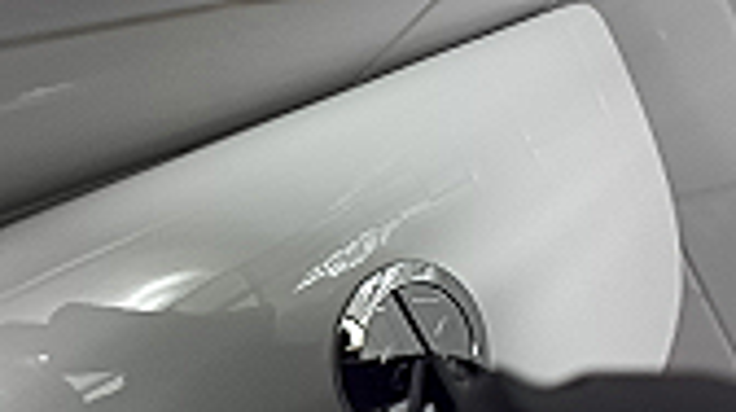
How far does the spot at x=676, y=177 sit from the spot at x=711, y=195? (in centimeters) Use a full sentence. The segment joining the spot at x=711, y=195 and the spot at x=676, y=177 has a length of 2 cm.
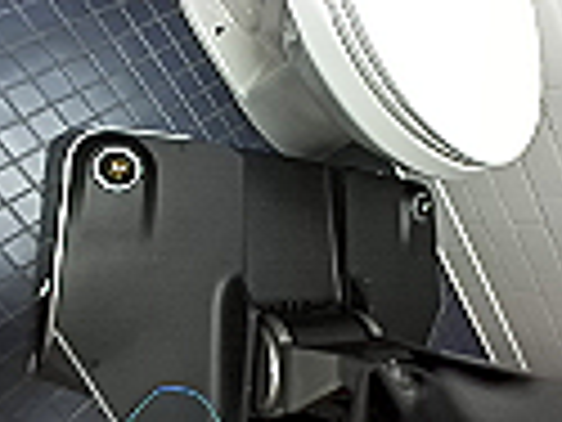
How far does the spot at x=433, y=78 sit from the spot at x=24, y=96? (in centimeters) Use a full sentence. The segment joining the spot at x=24, y=96 and the spot at x=433, y=78 has a length of 66 cm.
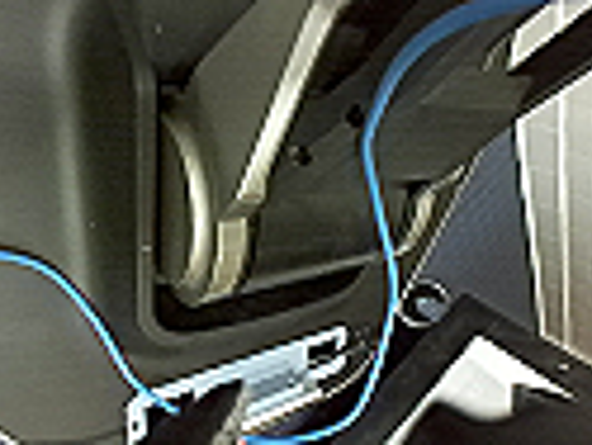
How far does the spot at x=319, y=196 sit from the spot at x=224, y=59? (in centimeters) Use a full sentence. The segment joining the spot at x=224, y=59 and the spot at x=319, y=196 has a length of 9 cm.
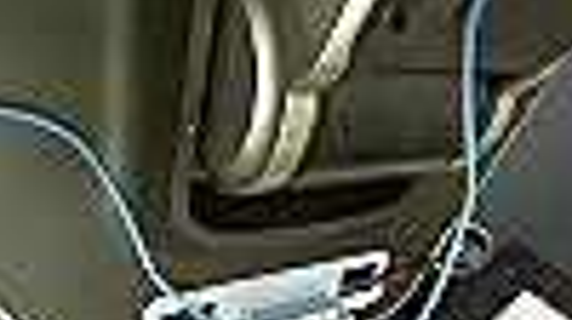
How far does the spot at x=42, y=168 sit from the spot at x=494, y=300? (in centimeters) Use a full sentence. The segment joining the spot at x=494, y=300 and the spot at x=42, y=168 has a length of 91 cm.
